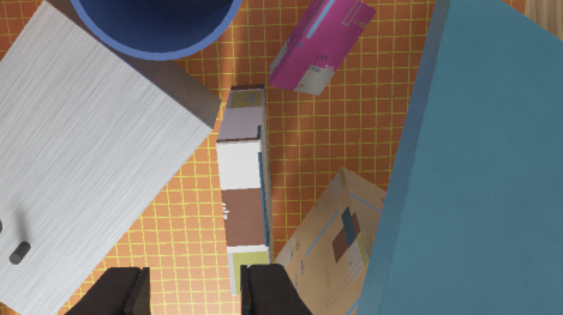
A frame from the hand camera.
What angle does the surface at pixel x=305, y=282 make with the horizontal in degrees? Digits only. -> 90
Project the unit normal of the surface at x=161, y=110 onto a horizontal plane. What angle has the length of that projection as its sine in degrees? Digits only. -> 0
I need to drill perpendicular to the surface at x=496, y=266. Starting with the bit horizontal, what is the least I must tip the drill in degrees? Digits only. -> 37
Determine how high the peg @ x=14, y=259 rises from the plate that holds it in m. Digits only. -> 0.013
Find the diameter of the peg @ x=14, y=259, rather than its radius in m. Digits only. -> 0.007
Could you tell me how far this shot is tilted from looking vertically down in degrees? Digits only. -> 21
